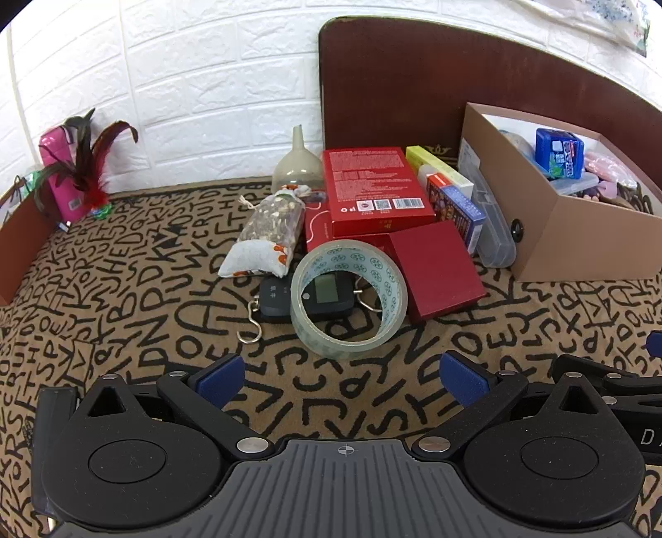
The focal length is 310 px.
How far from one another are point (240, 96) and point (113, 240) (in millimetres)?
293

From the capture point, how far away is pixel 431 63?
1.160 feet

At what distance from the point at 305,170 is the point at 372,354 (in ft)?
0.89

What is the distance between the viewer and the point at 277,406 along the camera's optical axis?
22.2 centimetres

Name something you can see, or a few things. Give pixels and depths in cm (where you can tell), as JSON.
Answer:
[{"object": "bench", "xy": [145, 289], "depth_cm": 30.1}, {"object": "little cloth pouch", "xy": [269, 235], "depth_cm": 29.6}, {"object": "tan container", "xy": [571, 231], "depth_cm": 24.3}, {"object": "small dark red box", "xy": [435, 272], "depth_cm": 26.1}, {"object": "small black scale", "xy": [306, 295]}, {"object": "big red box", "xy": [375, 190], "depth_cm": 30.6}]

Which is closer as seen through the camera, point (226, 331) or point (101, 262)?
point (226, 331)

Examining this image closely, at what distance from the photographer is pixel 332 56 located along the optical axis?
0.35 metres

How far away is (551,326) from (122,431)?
333 mm

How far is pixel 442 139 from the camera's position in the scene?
1.446ft

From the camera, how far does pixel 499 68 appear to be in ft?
1.13

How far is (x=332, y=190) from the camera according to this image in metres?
0.31

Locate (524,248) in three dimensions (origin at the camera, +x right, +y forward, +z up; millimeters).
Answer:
(191, 284, 35)

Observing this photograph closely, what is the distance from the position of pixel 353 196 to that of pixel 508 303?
0.624 ft

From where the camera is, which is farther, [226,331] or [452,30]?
[452,30]

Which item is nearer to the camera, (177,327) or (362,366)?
(362,366)

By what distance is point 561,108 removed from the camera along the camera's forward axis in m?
0.37

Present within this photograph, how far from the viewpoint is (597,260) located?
27.2cm

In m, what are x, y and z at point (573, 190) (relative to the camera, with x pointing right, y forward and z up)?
(0.280, 0.288, 0.111)
